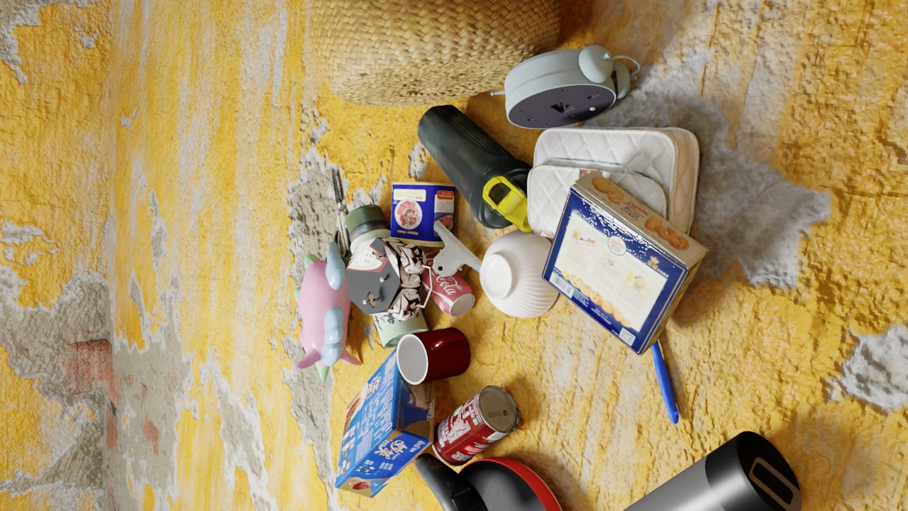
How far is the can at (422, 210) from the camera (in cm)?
98.3
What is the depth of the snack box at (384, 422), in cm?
101.1
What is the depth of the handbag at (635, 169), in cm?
72.6
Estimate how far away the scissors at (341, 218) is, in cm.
118.4
